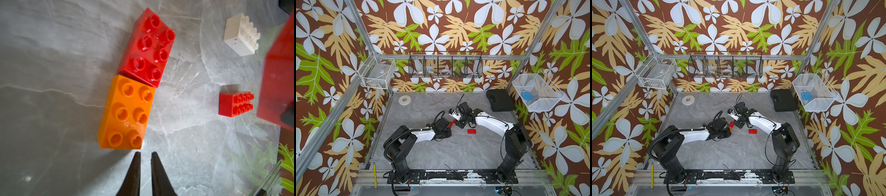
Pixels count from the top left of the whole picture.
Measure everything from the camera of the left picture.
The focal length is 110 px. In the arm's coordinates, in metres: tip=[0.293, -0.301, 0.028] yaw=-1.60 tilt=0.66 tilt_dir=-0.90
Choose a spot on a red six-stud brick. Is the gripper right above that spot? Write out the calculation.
Red six-stud brick: at (148, 47)
Where the gripper would land: (137, 150)
Offset right in the image ~ -0.002 m
Offset up in the image ~ 0.085 m
Image right, in the arm's axes = (cos(yaw), sin(yaw)) = (cos(-1.60), sin(-1.60)) = (-0.029, -1.000)
Image up, in the arm's axes = (-sin(yaw), cos(yaw)) = (1.000, -0.029)
Move = offset right * image right + offset up * image up = -0.002 * (-0.029, -1.000) + 0.085 * (1.000, -0.029) = (0.085, 0.000) m
Target = tip + move = (0.293, -0.301) + (0.085, 0.000) = (0.378, -0.301) m
Length of the move = sqrt(0.085**2 + 0.000**2) = 0.085 m
Lined up (within 0.02 m)? 0.085 >= 0.02, so no
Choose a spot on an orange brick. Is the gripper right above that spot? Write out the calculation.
Orange brick: at (127, 112)
Where the gripper would land: (137, 150)
Offset right in the image ~ -0.018 m
Offset up in the image ~ 0.041 m
Image right, in the arm's axes = (cos(yaw), sin(yaw)) = (cos(-1.60), sin(-1.60)) = (-0.029, -1.000)
Image up, in the arm's axes = (-sin(yaw), cos(yaw)) = (1.000, -0.029)
Move = offset right * image right + offset up * image up = -0.018 * (-0.029, -1.000) + 0.041 * (1.000, -0.029) = (0.042, 0.017) m
Target = tip + move = (0.293, -0.301) + (0.042, 0.017) = (0.335, -0.284) m
Length of the move = sqrt(0.042**2 + 0.017**2) = 0.045 m
Lined up (within 0.02 m)? 0.045 >= 0.02, so no
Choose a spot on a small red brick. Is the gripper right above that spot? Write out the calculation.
Small red brick: at (233, 104)
Where the gripper would land: (137, 150)
Offset right in the image ~ 0.150 m
Offset up in the image ~ 0.035 m
Image right, in the arm's axes = (cos(yaw), sin(yaw)) = (cos(-1.60), sin(-1.60)) = (-0.029, -1.000)
Image up, in the arm's axes = (-sin(yaw), cos(yaw)) = (1.000, -0.029)
Move = offset right * image right + offset up * image up = 0.150 * (-0.029, -1.000) + 0.035 * (1.000, -0.029) = (0.031, -0.151) m
Target = tip + move = (0.293, -0.301) + (0.031, -0.151) = (0.324, -0.452) m
Length of the move = sqrt(0.031**2 + (-0.151)**2) = 0.154 m
Lined up (within 0.02 m)? 0.154 >= 0.02, so no
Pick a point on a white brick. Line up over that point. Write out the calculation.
White brick: at (240, 36)
Where the gripper would land: (137, 150)
Offset right in the image ~ 0.150 m
Offset up in the image ~ 0.125 m
Image right, in the arm's axes = (cos(yaw), sin(yaw)) = (cos(-1.60), sin(-1.60)) = (-0.029, -1.000)
Image up, in the arm's axes = (-sin(yaw), cos(yaw)) = (1.000, -0.029)
Move = offset right * image right + offset up * image up = 0.150 * (-0.029, -1.000) + 0.125 * (1.000, -0.029) = (0.121, -0.154) m
Target = tip + move = (0.293, -0.301) + (0.121, -0.154) = (0.414, -0.455) m
Length of the move = sqrt(0.121**2 + (-0.154)**2) = 0.196 m
Lined up to begin with (within 0.02 m)? 0.196 >= 0.02, so no
